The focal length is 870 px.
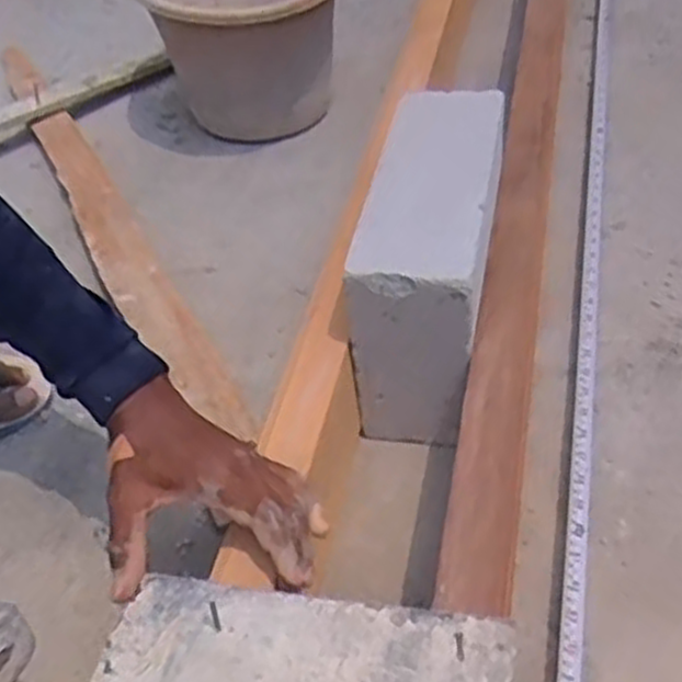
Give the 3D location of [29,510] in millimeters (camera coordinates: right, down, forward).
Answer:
(-273, 150, 782)

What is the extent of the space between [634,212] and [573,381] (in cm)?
30.3

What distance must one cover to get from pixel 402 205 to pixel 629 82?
684 mm

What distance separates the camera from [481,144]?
77.2 centimetres

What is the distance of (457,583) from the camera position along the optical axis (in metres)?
0.54

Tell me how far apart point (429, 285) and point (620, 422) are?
0.26 m

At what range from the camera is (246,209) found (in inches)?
42.58

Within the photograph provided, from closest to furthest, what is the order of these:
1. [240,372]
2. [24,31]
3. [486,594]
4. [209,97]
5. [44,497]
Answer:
[486,594], [44,497], [240,372], [209,97], [24,31]

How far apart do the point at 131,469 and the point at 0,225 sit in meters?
0.19

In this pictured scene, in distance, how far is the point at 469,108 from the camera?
802 mm

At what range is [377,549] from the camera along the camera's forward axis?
69.7 centimetres

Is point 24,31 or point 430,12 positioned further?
point 24,31

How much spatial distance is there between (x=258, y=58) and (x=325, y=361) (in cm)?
54.9

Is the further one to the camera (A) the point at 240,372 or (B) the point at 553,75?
(B) the point at 553,75

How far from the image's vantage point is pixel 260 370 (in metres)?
0.88

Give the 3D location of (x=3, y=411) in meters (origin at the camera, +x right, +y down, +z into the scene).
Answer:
(-0.319, 0.068, 0.851)

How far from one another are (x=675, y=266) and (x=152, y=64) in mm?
813

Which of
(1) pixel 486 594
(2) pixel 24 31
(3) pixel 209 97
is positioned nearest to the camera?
(1) pixel 486 594

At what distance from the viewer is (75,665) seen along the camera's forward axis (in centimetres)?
66.6

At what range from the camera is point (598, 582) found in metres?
0.66

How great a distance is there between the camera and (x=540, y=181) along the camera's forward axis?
2.799 ft

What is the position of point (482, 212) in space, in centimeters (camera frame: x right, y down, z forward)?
(11.6, -10.5, 70.4)

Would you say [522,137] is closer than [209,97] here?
Yes
